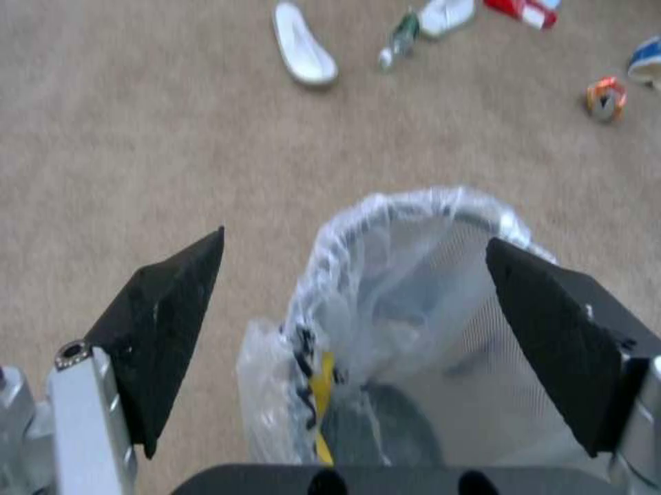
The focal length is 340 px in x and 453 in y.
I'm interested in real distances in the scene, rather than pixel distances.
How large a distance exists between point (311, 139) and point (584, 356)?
2.020 ft

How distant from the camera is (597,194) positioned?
27.93 inches

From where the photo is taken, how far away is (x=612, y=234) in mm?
662

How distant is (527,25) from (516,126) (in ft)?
1.389

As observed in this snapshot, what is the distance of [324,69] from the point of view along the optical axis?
28.20 inches

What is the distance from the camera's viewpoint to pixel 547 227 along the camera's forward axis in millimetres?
645

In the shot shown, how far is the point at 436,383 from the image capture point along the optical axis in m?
0.383

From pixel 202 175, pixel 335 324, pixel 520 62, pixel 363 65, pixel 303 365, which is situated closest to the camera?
pixel 303 365

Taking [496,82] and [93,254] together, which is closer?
[93,254]

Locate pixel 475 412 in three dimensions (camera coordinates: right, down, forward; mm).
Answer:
(148, 127, 347)

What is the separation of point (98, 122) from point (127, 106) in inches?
2.15

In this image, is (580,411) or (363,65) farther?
(363,65)

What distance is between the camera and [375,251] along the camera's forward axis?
0.261 m

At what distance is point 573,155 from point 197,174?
80.4 centimetres

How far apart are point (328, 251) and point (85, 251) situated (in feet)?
1.451

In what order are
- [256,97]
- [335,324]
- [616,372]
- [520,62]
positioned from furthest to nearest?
1. [520,62]
2. [256,97]
3. [335,324]
4. [616,372]

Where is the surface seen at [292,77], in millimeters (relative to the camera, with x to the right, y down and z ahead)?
(-88, -285, 736)

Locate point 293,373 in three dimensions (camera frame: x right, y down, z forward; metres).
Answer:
(-0.022, 0.051, 0.184)

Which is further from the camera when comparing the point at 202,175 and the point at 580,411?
the point at 202,175

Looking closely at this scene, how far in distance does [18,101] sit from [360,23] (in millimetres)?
742

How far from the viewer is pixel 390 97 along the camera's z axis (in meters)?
0.753

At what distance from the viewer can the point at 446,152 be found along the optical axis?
699mm

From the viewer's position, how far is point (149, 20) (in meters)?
0.757
